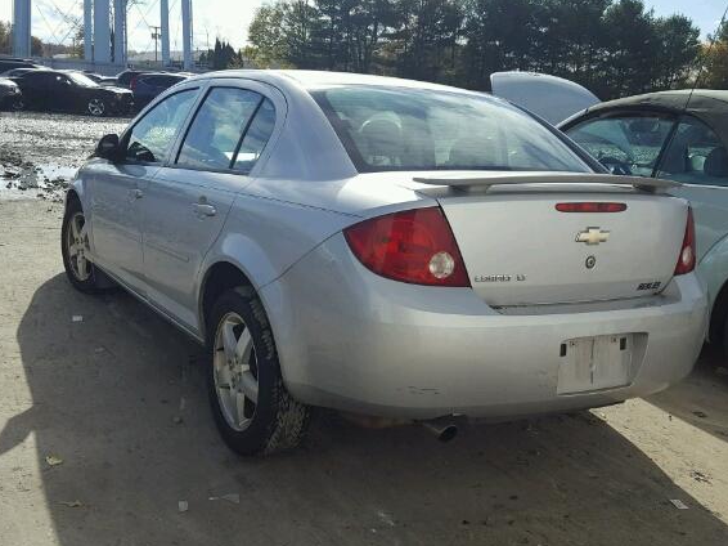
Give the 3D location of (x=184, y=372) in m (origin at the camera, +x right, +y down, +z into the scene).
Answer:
(-1.01, 0.56, 4.30)

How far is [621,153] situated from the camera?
5.20 metres

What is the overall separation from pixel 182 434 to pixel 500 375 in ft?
5.40

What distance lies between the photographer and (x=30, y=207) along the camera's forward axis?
8.95 meters

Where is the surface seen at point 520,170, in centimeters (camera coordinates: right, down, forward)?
(70, -46, 341)

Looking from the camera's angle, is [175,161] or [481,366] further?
[175,161]

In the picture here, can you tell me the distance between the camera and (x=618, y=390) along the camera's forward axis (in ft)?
9.61

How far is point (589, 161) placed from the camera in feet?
12.6

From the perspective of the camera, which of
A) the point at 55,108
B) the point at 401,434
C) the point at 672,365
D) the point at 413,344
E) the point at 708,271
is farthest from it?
the point at 55,108

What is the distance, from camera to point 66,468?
125 inches

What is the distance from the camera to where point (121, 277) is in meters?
4.69

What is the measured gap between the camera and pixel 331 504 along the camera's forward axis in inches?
119

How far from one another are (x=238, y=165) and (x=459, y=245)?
1330 mm

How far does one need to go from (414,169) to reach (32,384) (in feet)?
7.72

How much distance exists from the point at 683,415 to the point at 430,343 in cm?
218

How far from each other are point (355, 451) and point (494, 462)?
0.63 metres

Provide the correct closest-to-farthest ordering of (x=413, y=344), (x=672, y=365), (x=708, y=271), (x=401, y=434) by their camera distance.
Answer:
(x=413, y=344), (x=672, y=365), (x=401, y=434), (x=708, y=271)

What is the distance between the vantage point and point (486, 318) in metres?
2.65

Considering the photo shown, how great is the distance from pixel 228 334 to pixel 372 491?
930mm

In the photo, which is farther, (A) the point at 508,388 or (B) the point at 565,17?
(B) the point at 565,17

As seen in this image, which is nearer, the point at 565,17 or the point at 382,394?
the point at 382,394

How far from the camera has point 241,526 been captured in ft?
9.29

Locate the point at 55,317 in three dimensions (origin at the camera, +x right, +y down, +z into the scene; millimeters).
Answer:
(-2055, 296, 5075)
